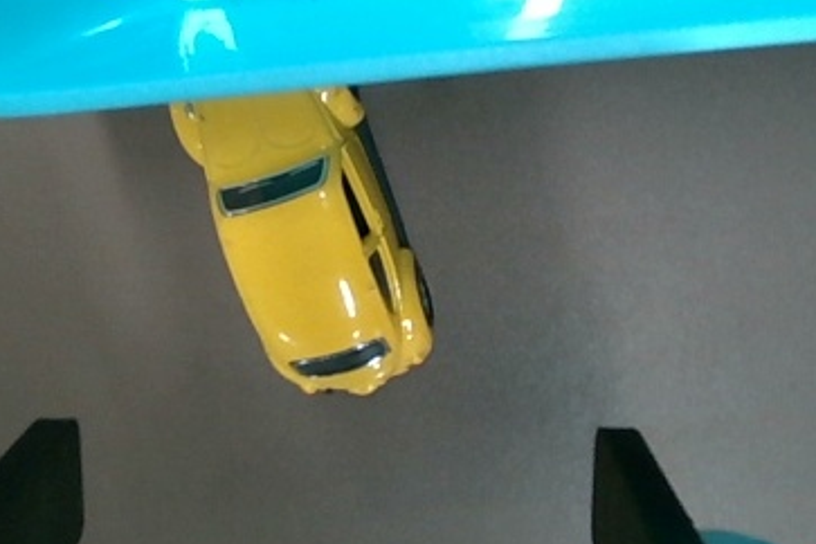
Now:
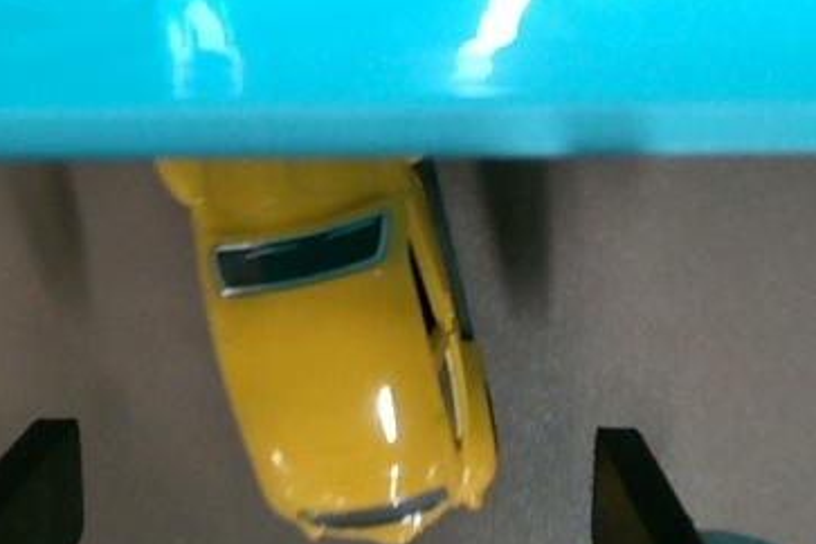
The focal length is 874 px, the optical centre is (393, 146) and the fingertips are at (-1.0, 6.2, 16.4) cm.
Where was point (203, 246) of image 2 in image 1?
[212, 188]
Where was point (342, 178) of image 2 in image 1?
[298, 134]
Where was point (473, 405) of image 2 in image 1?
[404, 287]
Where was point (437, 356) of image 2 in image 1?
[367, 249]
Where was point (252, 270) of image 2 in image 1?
[244, 200]
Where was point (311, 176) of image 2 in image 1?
[277, 134]
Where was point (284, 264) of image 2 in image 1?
[264, 194]
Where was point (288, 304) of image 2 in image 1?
[267, 219]
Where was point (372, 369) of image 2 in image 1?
[329, 262]
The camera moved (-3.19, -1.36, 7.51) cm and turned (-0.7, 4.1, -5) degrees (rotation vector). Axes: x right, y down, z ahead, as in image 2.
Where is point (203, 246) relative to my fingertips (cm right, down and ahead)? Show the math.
Match in image 1: (212, 188)
Lens distortion: small
Without the rotation = (212, 188) rotated by (0.7, -4.1, 5) degrees = (143, 159)
Disparity in y = 159 − 246 = -87 px
Pixels from centre = 159 − 146 = 13 px
Depth = (focal length × move down − pixels from centre × move ahead) / disparity = (874 × (-1.36) − 13 × 7.51) / (-87) = (-1188.64 − 97.63) / (-87) = -1286.27 / (-87) = 14.8 cm
Right of the camera = (x − centre x) × depth / focal length = (203 − 393) × 14.8 / 874 = -3.2 cm
Down from the camera = (y − centre y) × depth / focal length = (246 − 146) × 14.8 / 874 = 1.7 cm
Offset = (right, down, depth) − fingertips = (-3.2, 1.7, 14.8) − (-1.0, 6.2, 16.4) = (-2.2, -4.5, -1.6) cm
If I closed now, would that point be between the fingertips? no
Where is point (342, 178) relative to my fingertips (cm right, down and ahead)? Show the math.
Match in image 1: (298, 134)
Lens distortion: small
Without the rotation = (298, 134) rotated by (0.7, -4.1, 5) degrees = (236, 112)
Disparity in x = 236 − 342 = -106 px
Pixels from centre = 236 − 393 = -157 px
Depth = (focal length × move right − pixels from centre × move ahead) / disparity = (874 × (-3.19) − (-157) × 7.51) / (-106) = (-2788.06 − (-1179.07)) / (-106) = -1608.99 / (-106) = 15.2 cm
Right of the camera = (x − centre x) × depth / focal length = (342 − 393) × 15.2 / 874 = -0.9 cm
Down from the camera = (y − centre y) × depth / focal length = (178 − 146) × 15.2 / 874 = 0.6 cm
Offset = (right, down, depth) − fingertips = (-0.9, 0.6, 15.2) − (-1.0, 6.2, 16.4) = (0.1, -5.6, -1.2) cm
If I closed now, would that point be between the fingertips? no
